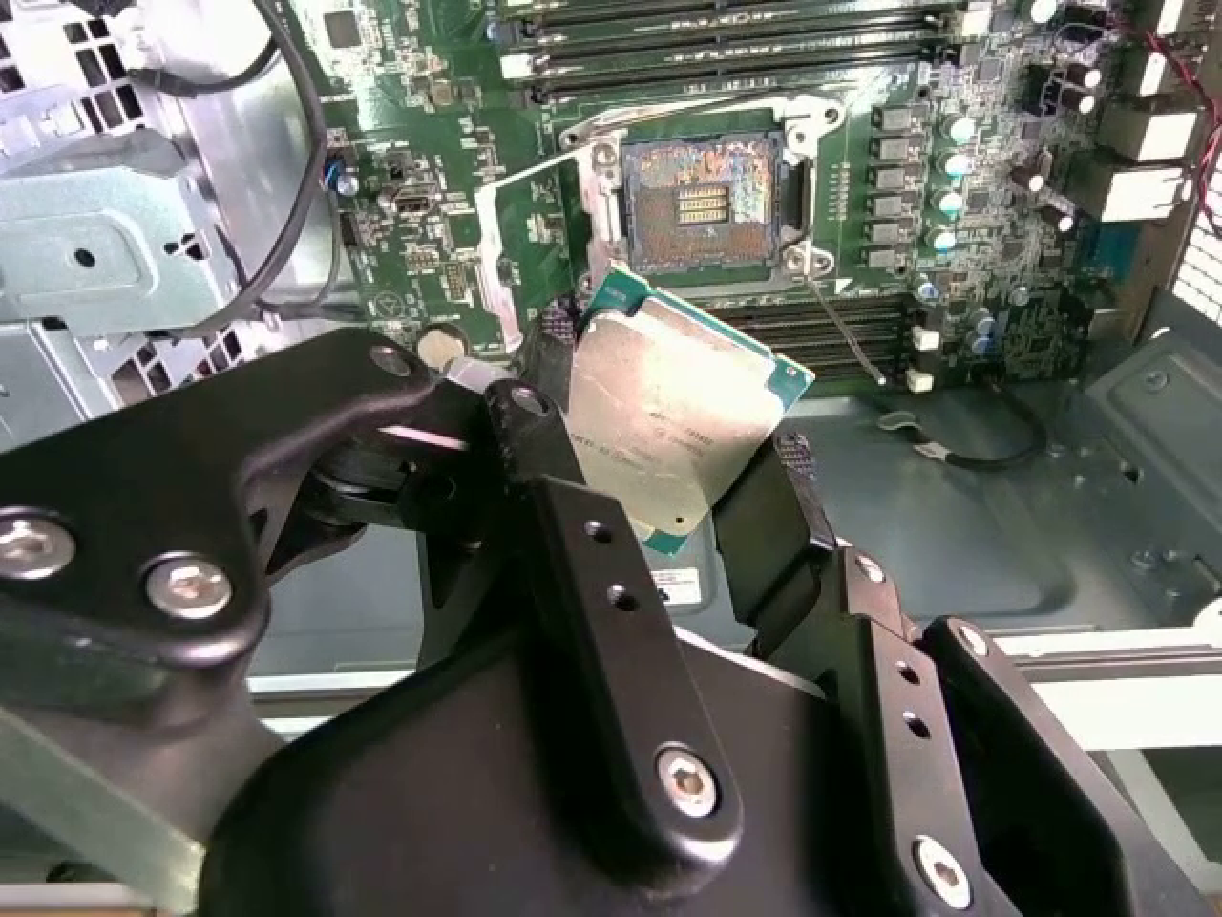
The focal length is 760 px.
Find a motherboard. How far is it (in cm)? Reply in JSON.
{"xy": [936, 170], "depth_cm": 28.0}
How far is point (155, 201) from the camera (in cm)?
21.2
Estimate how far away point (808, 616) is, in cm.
11.7
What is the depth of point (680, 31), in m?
0.254
